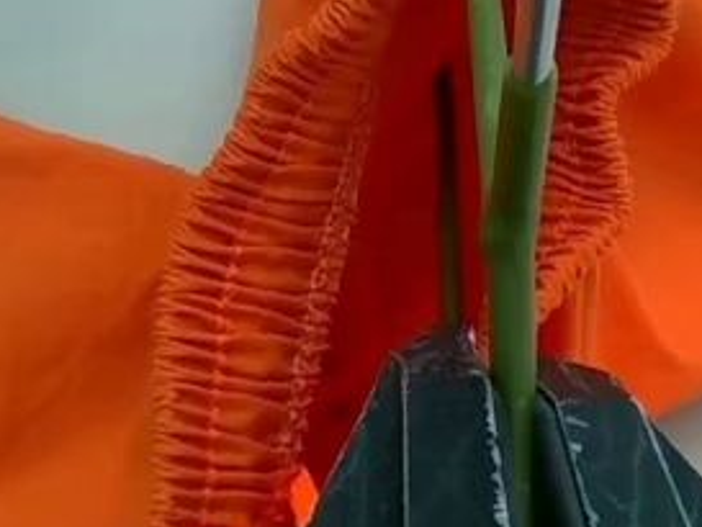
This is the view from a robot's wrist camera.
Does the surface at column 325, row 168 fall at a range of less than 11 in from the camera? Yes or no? yes
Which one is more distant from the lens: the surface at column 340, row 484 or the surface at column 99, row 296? the surface at column 99, row 296
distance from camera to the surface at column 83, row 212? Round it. approximately 9 in
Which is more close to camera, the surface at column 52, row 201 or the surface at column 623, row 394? the surface at column 623, row 394
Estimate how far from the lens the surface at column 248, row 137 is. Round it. approximately 5 in
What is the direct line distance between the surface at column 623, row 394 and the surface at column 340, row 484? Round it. approximately 1 in
